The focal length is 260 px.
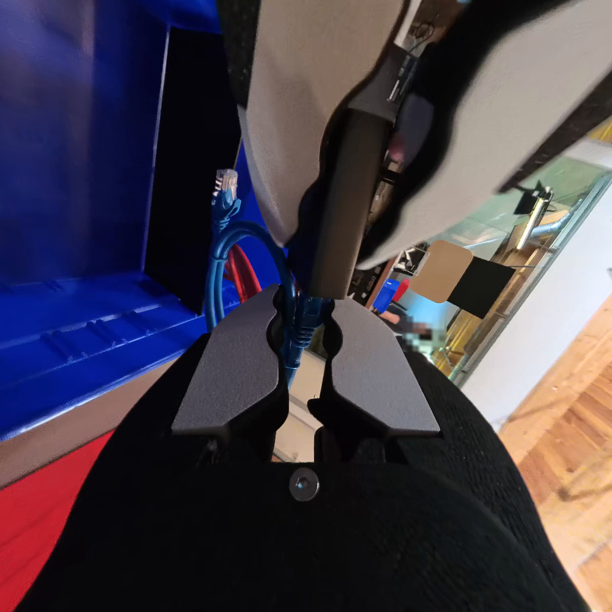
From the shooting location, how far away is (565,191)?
119.09 inches

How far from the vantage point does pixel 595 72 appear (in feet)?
0.178

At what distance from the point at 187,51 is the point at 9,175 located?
0.132 m

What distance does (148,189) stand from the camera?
0.212 metres

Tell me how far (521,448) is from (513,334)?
1491 millimetres

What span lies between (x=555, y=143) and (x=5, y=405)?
22.1 centimetres

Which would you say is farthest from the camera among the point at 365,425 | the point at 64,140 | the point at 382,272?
the point at 382,272

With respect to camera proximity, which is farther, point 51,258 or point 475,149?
point 51,258

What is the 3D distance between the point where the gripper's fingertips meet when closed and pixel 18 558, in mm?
290

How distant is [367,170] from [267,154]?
1.22 inches

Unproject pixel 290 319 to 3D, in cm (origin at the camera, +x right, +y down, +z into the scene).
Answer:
(-0.7, 0.6, 11.8)

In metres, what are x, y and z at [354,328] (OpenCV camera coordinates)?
(0.019, 0.008, 0.097)

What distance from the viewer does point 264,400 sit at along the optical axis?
7.0 cm

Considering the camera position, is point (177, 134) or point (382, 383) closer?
point (382, 383)

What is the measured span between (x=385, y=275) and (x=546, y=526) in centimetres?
283.9

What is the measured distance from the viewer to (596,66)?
0.176ft

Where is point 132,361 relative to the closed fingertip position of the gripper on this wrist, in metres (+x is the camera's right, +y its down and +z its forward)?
(-0.109, 0.043, 0.017)

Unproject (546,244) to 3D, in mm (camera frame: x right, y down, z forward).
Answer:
(2986, -765, 3184)

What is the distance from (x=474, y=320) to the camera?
3610 mm

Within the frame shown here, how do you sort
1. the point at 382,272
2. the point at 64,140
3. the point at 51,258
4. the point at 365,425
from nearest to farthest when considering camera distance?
the point at 365,425, the point at 64,140, the point at 51,258, the point at 382,272

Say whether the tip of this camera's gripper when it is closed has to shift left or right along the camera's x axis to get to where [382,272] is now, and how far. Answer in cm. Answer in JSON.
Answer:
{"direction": "right", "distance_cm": 48.3}

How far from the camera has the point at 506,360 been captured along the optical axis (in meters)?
3.358

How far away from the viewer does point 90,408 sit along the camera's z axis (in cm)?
27.3

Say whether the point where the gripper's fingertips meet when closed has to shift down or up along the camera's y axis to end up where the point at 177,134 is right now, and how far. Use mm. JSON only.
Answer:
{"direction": "up", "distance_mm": 119}

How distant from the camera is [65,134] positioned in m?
0.154

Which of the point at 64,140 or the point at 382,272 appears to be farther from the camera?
the point at 382,272

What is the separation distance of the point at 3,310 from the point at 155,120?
0.526 ft
